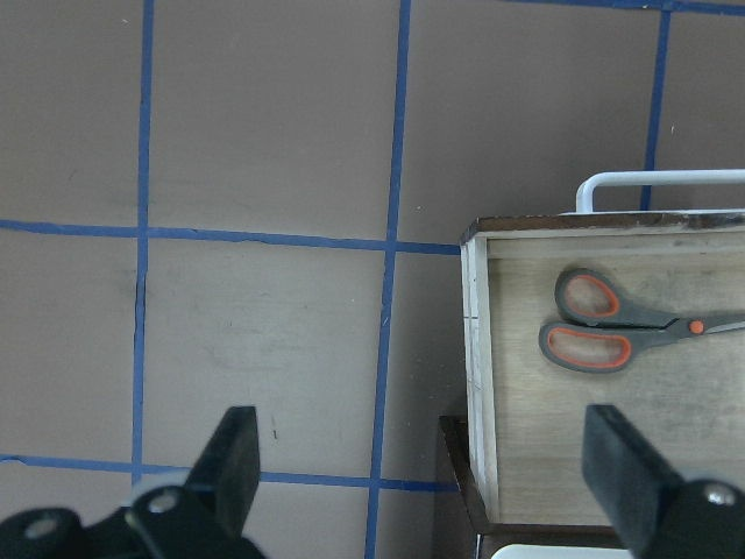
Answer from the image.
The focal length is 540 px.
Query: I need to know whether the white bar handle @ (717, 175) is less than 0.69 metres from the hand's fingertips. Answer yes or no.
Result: Yes.
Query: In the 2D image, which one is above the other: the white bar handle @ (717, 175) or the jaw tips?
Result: The white bar handle @ (717, 175).
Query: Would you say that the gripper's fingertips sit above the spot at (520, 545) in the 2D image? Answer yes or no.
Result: Yes.
